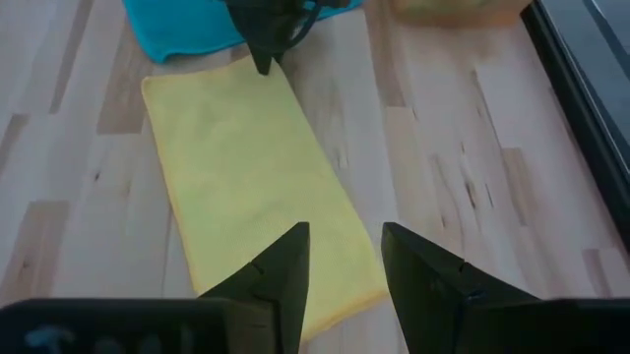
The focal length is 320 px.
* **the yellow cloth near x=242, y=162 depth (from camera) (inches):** 13
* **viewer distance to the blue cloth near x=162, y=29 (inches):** 15
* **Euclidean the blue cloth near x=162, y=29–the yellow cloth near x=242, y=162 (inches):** 8
